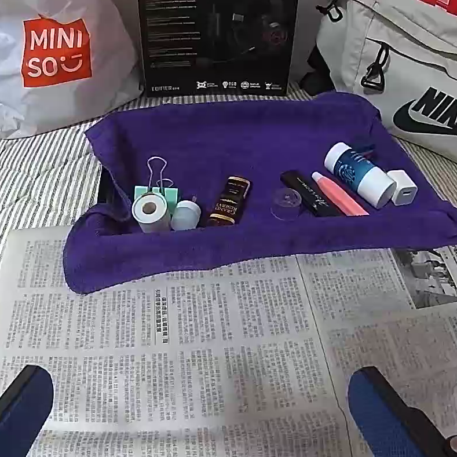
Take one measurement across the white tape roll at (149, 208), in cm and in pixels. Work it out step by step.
Real span ≈ 3.0 cm
Edges: (132, 215), (167, 210)
Span in pixels = √((167 - 132)² + (215 - 210)²) = 35 px
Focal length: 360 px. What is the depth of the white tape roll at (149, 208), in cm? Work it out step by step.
Distance from the camera = focal length × real span / span in pixels = 360 × 3.0 / 35 = 30.9 cm
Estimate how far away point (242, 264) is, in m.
0.299
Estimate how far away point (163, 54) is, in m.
0.420
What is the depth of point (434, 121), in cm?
36.4
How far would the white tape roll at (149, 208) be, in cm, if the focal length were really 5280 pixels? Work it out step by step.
Distance from the camera = focal length × real span / span in pixels = 5280 × 3.0 / 35 = 452.6 cm
